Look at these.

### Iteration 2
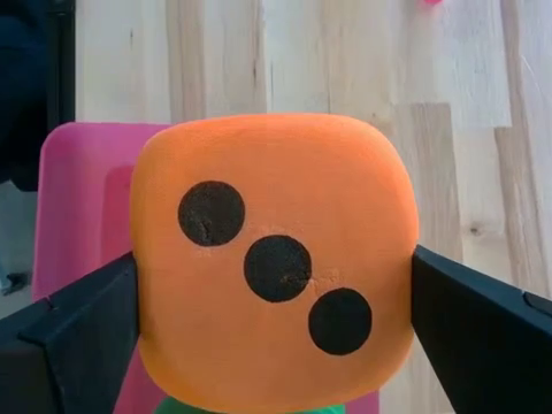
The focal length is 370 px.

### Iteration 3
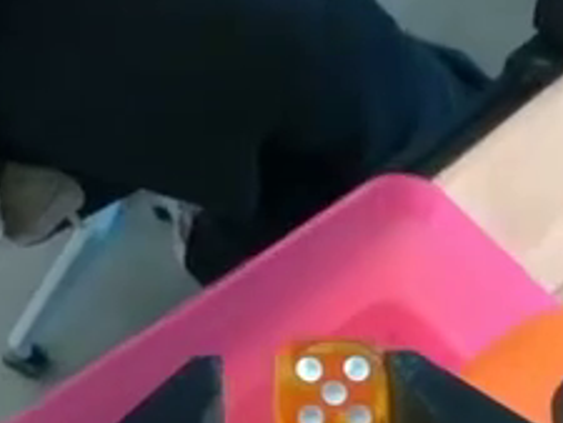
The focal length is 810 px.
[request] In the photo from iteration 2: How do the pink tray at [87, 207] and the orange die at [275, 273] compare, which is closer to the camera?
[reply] orange die
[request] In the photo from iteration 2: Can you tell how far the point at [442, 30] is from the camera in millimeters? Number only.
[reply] 284
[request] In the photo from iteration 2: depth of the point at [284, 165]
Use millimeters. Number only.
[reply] 92
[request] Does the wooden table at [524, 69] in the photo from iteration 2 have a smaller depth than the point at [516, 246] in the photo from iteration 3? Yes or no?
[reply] Yes
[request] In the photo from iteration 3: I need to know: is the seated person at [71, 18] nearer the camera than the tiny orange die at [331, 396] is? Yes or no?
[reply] No
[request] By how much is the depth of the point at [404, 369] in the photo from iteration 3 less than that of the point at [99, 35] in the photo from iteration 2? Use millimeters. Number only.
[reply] 170
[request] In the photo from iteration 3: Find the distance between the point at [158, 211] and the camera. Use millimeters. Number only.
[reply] 1389
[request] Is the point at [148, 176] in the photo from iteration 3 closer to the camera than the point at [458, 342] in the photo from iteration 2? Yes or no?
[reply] No
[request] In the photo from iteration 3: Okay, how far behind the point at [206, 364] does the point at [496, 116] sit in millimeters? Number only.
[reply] 282
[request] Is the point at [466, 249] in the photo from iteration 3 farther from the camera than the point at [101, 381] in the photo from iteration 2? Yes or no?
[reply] Yes
